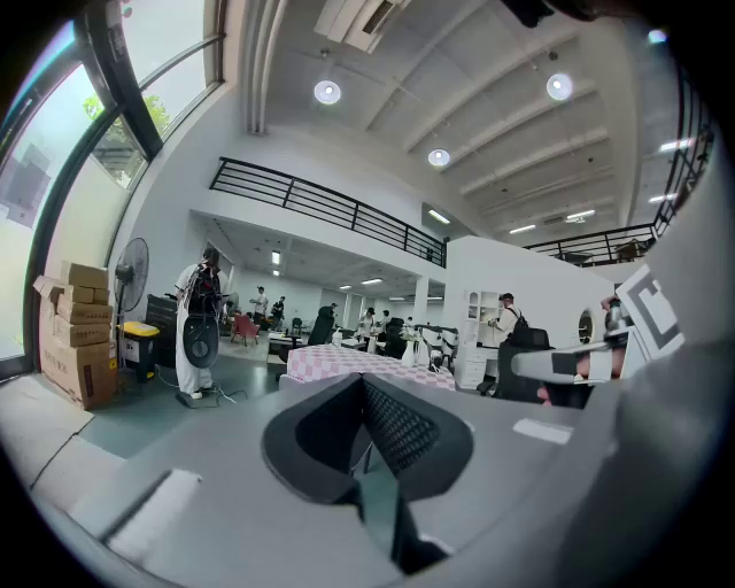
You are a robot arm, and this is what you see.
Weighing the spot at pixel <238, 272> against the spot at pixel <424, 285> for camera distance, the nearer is the spot at pixel <424, 285>.
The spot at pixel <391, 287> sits 6.03 meters from the camera.
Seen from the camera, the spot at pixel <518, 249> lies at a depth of 2.97 meters.
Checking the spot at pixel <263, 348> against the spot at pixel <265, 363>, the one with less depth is the spot at pixel <265, 363>.
